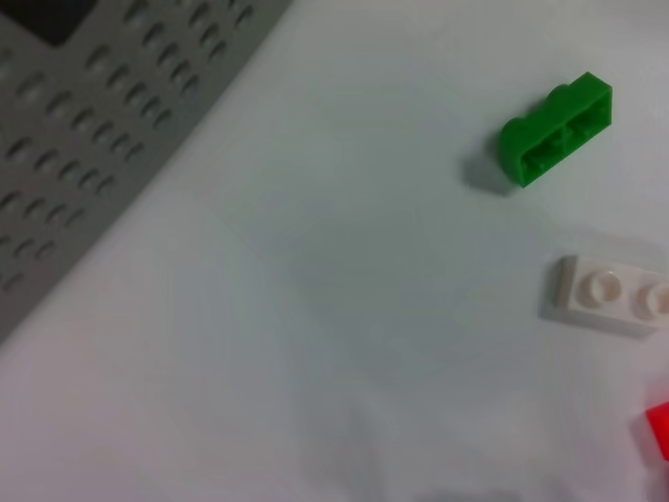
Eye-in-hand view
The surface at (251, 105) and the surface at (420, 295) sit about 2.9 inches from each other.
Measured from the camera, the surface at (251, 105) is 7.3 inches away.
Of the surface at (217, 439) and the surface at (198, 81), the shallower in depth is the surface at (198, 81).
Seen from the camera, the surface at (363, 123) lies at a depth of 7.3 inches.
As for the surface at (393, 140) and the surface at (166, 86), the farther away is the surface at (393, 140).
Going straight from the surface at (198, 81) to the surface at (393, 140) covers 2.5 inches.
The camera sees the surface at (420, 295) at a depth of 7.3 inches.
